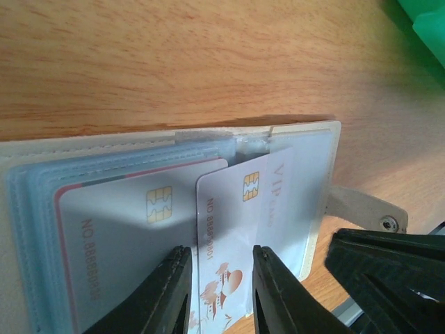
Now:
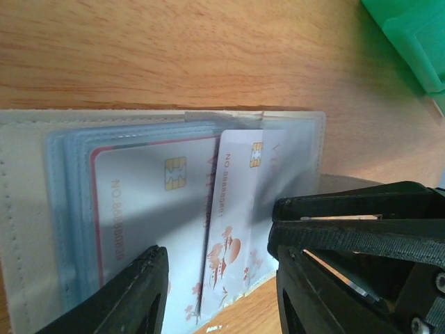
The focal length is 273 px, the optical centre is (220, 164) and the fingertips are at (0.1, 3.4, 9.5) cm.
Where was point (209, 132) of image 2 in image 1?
[200, 156]
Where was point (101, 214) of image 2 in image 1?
[71, 256]
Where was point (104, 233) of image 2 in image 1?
[76, 275]
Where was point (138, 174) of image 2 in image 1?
[114, 210]
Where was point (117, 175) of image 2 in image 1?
[88, 213]
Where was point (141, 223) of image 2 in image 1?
[119, 261]
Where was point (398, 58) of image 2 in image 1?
[430, 54]
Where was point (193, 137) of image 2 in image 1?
[180, 163]
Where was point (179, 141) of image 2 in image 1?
[162, 170]
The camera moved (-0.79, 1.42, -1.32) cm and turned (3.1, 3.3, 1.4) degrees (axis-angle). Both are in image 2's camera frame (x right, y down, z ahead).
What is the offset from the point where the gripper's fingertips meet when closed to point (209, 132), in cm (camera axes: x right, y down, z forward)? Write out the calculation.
Same point in image 1: (200, 156)
Lens distortion: small
Corrected for the turn = (200, 156) rotated by (-3.1, -3.3, -1.4) degrees = (184, 171)
Disparity in y = 171 - 132 = 39 px
Pixels from centre = 171 - 164 = 7 px
Depth = (focal length × move down - pixels from centre × move ahead) / disparity = (273 × 1.42 - 7 × (-1.32)) / 39 = (387.66 - (-9.24)) / 39 = 396.9 / 39 = 10.2 cm
Right of the camera = (x - centre x) × depth / focal length = (209 - 220) × 10.2 / 273 = -0.4 cm
Down from the camera = (y - centre y) × depth / focal length = (132 - 164) × 10.2 / 273 = -1.2 cm
Offset = (right, down, depth) - fingertips = (-0.4, -1.2, 10.2) - (0.1, 3.4, 9.5) = (-0.5, -4.6, 0.7) cm
Would closing now pinch that exact spot? no
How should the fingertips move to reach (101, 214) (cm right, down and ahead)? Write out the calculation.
Same point in image 1: (71, 256)
Lens distortion: small
Corrected for the turn = (71, 256) rotated by (-3.1, -3.3, -1.4) degrees = (49, 280)
Disparity in y = 280 - 214 = 66 px
Pixels from centre = 280 - 164 = 116 px
Depth = (focal length × move down - pixels from centre × move ahead) / disparity = (273 × 1.42 - 116 × (-1.32)) / 66 = (387.66 - (-153.12)) / 66 = 540.78 / 66 = 8.2 cm
Right of the camera = (x - centre x) × depth / focal length = (101 - 220) × 8.2 / 273 = -3.6 cm
Down from the camera = (y - centre y) × depth / focal length = (214 - 164) × 8.2 / 273 = 1.5 cm
Offset = (right, down, depth) - fingertips = (-3.6, 1.5, 8.2) - (0.1, 3.4, 9.5) = (-3.7, -1.9, -1.3) cm
Would closing now pinch that exact spot? no
